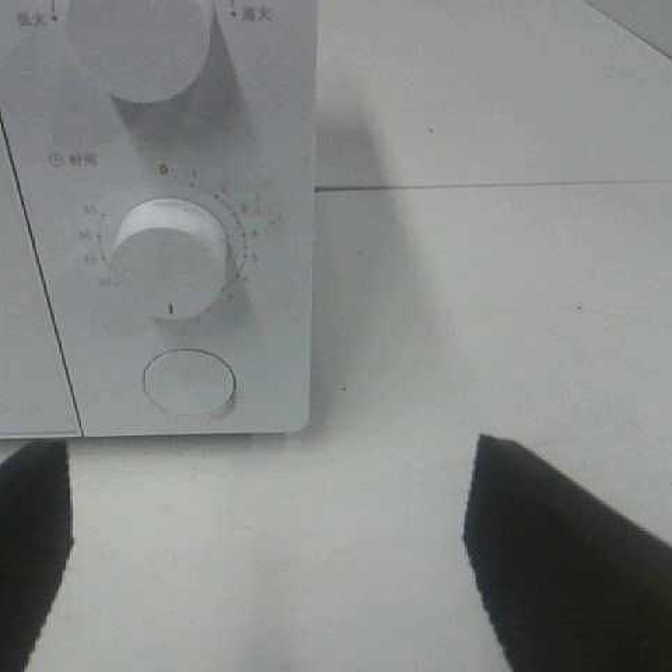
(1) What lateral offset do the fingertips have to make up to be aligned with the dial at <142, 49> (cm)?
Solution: 3.1 centimeters left
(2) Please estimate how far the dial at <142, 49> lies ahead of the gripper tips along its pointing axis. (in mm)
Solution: 95 millimeters
